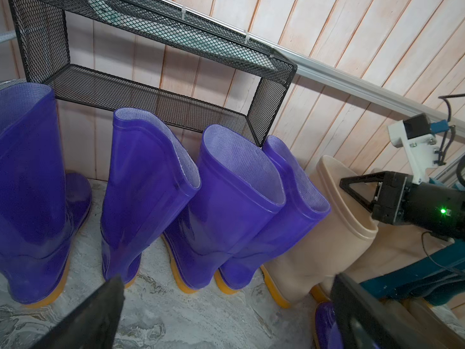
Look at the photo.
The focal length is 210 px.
how far do I still have to push forward to be even with the purple boots
Options: 15.4 cm | 22.6 cm
15.4 cm
Give the lateral move that would center the gripper on the purple boots.
Right: 0.9 cm
